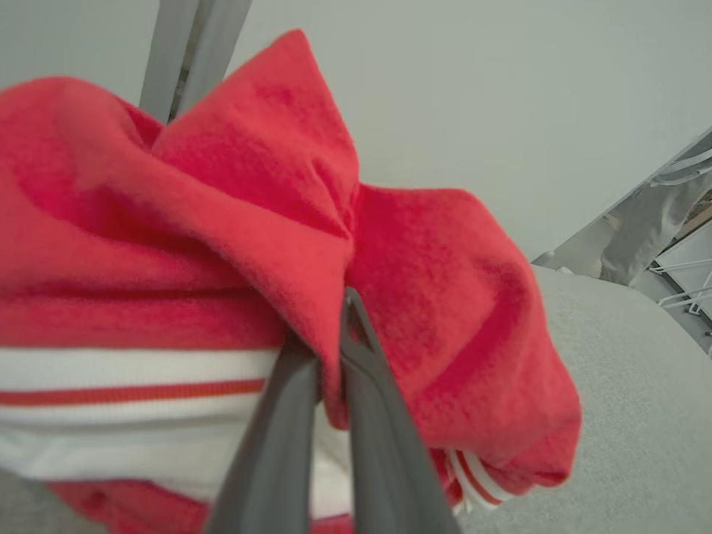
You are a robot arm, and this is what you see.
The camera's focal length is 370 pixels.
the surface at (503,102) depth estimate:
0.62 metres
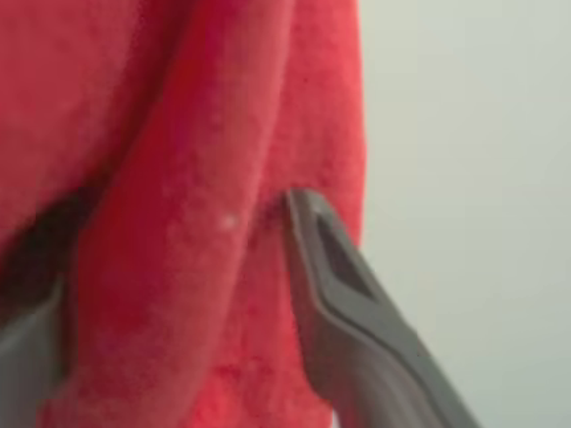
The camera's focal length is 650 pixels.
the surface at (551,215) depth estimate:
0.64 metres
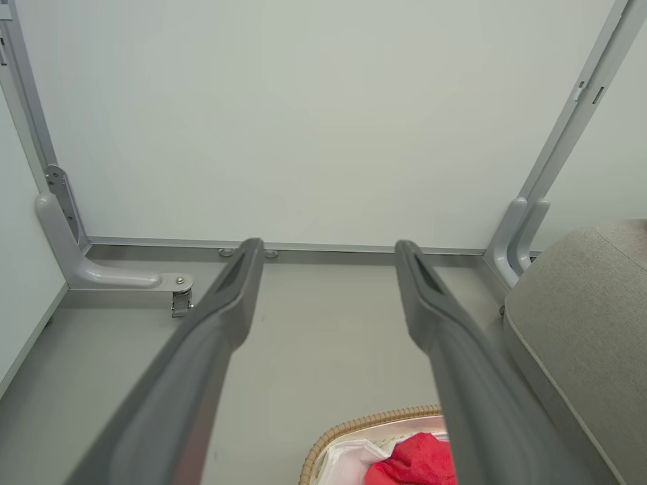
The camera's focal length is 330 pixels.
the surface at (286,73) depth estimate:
0.60 metres
